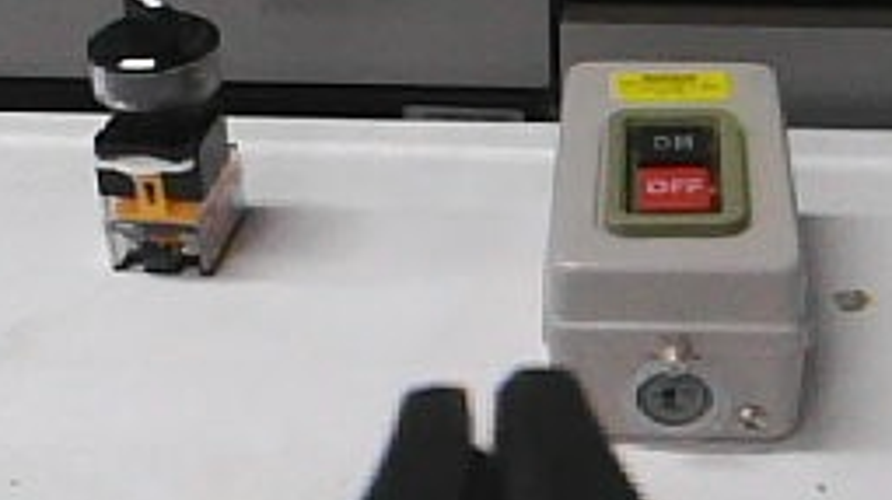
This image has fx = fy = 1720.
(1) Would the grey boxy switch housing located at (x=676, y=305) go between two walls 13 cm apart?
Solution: yes
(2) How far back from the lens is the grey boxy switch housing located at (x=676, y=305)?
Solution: 37.7 cm or so.
